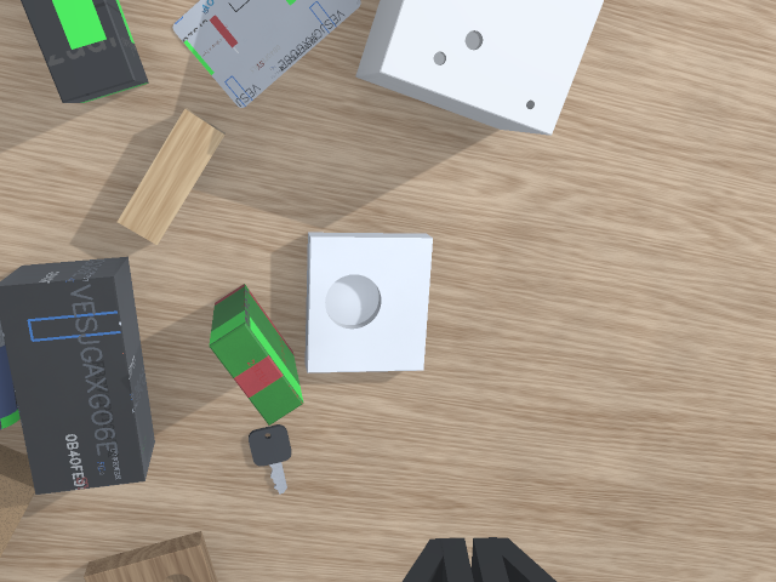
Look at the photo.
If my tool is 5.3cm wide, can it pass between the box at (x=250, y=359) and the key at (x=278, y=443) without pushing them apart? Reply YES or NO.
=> NO.
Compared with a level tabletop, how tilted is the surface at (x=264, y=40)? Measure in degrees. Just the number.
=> 0
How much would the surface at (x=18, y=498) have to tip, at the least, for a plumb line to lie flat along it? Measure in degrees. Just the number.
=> 90
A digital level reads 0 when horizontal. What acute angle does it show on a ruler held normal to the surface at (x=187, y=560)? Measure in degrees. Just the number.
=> 90
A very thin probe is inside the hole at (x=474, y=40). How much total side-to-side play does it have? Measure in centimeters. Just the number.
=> 0.8
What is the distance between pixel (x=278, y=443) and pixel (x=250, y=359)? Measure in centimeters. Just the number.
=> 11.1
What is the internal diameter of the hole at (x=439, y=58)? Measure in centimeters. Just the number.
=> 0.6
